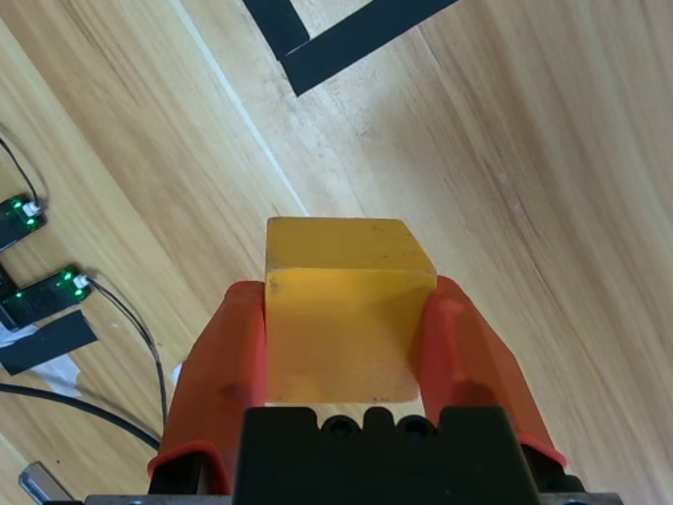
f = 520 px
which of the yellow cube at (339, 305) and the tape rectangle at (353, 27) does the camera see from farther away
The tape rectangle

Compute the norm of the vector from the tape rectangle at (353, 27) to the yellow cube at (339, 305). (Unit: m)
0.173 meters

Please compute the straight-line distance between the point at (341, 338) and the point at (390, 69). (Unit: m)
0.168 meters

